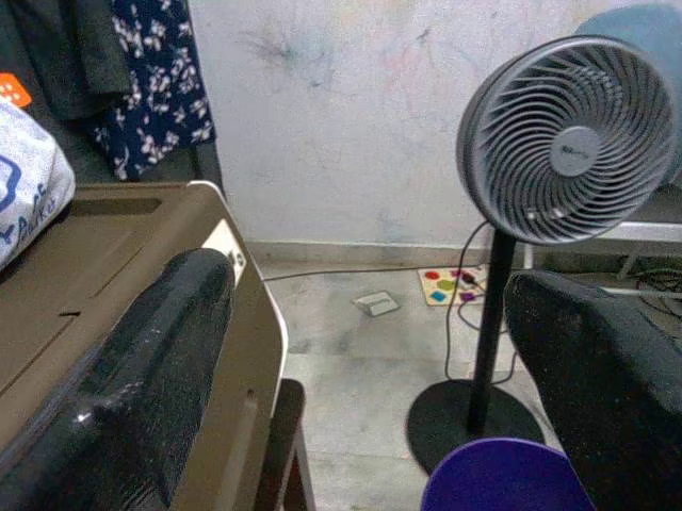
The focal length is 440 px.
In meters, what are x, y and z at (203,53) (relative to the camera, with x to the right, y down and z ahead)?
(-0.411, -0.593, 1.257)

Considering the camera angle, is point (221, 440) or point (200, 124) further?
point (200, 124)

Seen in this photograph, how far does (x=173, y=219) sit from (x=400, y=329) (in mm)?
978

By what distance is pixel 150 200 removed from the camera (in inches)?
14.78

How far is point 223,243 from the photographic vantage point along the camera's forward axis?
37.9 centimetres

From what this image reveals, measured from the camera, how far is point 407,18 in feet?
3.845

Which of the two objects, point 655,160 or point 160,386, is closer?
point 160,386

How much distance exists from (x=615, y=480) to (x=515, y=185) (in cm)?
54.2

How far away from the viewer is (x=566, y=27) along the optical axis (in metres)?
1.149

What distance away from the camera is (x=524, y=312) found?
96 millimetres

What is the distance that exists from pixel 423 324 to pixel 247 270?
35.93 inches

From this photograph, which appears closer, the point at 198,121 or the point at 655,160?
the point at 655,160

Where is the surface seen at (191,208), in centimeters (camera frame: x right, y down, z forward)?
(-12.4, -4.0, 35.2)

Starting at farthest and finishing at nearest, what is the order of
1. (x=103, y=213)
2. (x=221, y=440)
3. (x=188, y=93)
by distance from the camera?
(x=188, y=93) → (x=103, y=213) → (x=221, y=440)

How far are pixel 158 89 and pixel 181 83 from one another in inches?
2.49

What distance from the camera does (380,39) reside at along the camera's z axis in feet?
3.945

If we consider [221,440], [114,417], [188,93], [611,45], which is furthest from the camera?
[188,93]

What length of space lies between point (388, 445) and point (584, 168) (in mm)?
681

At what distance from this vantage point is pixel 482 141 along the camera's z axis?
0.532 metres

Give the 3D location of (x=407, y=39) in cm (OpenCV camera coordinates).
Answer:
(17.6, -60.3, 119.7)

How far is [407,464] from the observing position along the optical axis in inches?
35.27

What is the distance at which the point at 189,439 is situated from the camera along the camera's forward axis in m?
0.079

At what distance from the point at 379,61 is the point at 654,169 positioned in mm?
864
